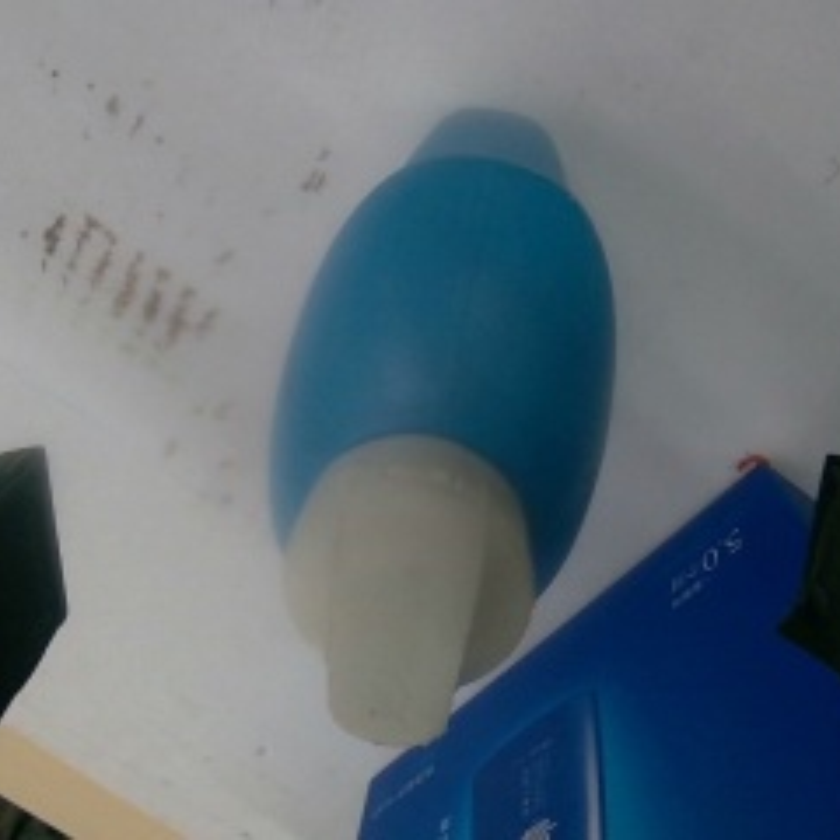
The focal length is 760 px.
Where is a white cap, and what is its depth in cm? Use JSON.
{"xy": [411, 593], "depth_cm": 9.2}
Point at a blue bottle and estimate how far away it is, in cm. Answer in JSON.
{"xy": [442, 411], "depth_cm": 10.3}
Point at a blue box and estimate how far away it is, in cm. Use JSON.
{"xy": [670, 726], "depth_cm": 23.3}
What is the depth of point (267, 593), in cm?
34.6
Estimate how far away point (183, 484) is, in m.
0.33
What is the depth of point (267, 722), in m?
0.38
